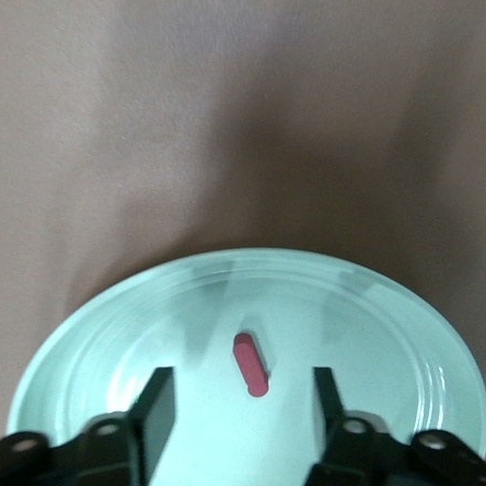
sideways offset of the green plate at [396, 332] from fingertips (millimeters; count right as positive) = 63
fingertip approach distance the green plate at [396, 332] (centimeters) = 1.2
